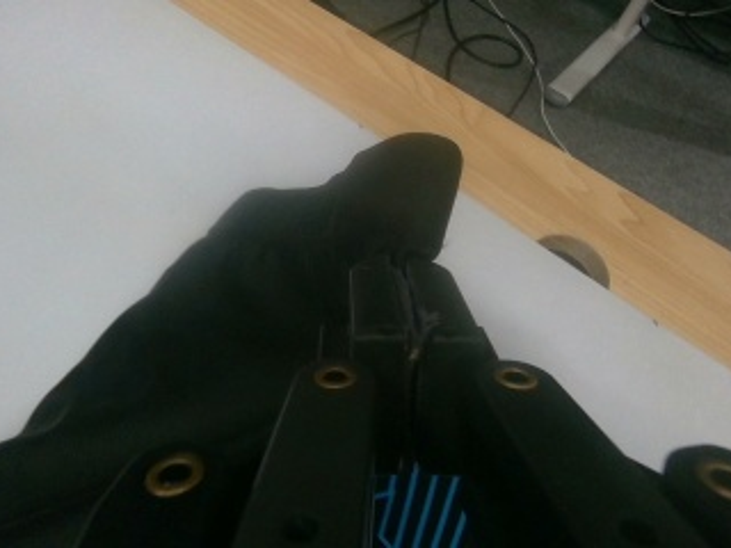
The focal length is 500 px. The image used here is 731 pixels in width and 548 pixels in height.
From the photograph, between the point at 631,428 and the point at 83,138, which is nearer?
the point at 631,428

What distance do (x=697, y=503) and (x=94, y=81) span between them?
346mm

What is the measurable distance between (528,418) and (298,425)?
30 millimetres

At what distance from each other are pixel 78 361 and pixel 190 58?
20.7 cm

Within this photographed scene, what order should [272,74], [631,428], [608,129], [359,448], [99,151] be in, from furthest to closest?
1. [608,129]
2. [272,74]
3. [99,151]
4. [631,428]
5. [359,448]

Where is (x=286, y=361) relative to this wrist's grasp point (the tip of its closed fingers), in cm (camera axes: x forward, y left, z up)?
(10.8, 4.0, -3.3)

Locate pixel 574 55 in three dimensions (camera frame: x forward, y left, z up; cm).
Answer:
(141.5, -58.7, 61.5)

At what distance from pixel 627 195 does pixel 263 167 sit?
0.787 ft

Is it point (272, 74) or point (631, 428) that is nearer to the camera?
point (631, 428)

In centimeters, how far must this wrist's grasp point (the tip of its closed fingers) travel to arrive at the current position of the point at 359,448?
5.5

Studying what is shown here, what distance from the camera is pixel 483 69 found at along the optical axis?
4.401 ft

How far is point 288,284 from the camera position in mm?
232

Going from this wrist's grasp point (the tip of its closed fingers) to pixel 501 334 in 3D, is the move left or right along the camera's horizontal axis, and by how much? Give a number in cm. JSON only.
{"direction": "right", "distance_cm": 6.3}

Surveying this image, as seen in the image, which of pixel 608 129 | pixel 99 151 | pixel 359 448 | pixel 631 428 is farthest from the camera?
pixel 608 129

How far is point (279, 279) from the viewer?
233mm

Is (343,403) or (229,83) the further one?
(229,83)

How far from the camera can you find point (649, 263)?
1.027ft

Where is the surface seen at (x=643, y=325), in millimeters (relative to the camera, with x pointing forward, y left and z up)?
(266, -146, -27)

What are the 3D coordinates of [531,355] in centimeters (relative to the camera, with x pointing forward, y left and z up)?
(24.7, -8.1, -4.0)

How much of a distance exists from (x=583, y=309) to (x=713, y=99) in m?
1.516

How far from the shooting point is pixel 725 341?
29.3cm

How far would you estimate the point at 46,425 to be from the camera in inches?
7.70

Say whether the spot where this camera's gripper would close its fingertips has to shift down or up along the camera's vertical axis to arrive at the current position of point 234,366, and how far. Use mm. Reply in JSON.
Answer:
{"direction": "down", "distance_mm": 35}

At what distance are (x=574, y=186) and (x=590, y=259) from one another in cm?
5.6

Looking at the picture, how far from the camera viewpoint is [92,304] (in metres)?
0.228

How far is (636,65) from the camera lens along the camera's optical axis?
1433 millimetres

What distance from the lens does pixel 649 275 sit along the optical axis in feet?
1.012
